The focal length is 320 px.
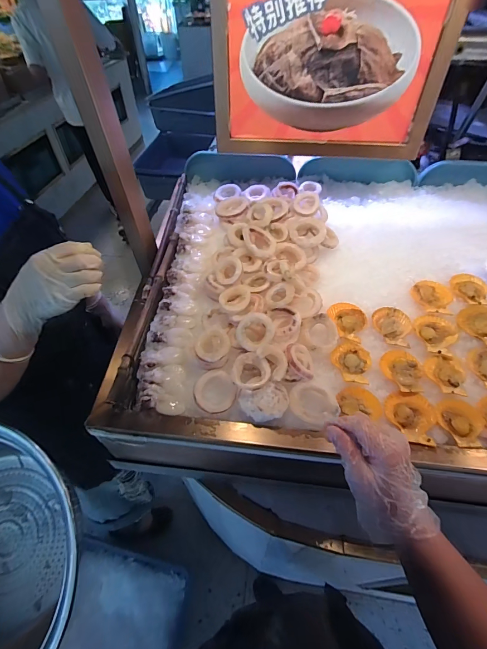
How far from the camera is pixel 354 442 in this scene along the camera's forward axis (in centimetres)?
34.6

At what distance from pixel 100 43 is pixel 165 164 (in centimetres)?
101.4

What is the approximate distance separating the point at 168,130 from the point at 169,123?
36 mm

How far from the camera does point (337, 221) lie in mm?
638

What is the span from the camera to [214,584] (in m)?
1.143

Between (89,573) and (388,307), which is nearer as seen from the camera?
(388,307)

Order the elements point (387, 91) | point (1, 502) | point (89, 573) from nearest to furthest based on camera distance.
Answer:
point (1, 502)
point (387, 91)
point (89, 573)

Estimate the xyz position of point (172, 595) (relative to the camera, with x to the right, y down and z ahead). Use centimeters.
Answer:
(-24.3, 92.7, 108.4)

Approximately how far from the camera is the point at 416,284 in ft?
1.813

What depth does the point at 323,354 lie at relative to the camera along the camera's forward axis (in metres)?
0.487

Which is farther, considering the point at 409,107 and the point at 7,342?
the point at 409,107

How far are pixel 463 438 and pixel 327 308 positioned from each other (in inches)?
10.22

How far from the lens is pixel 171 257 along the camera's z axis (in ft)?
1.934

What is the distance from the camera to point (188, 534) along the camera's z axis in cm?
121.5

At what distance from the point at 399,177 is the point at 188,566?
139.2 centimetres

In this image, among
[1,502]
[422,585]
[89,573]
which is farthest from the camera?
[89,573]

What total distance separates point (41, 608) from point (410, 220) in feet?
2.752

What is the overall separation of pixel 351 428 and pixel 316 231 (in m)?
0.365

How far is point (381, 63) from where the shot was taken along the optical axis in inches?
18.43

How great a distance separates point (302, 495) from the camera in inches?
21.82

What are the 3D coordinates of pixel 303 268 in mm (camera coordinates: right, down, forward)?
(106, -100, 563)

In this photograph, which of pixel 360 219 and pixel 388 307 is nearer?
pixel 388 307

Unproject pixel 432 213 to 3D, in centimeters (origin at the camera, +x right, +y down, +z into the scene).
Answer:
(37.2, -21.9, 62.4)
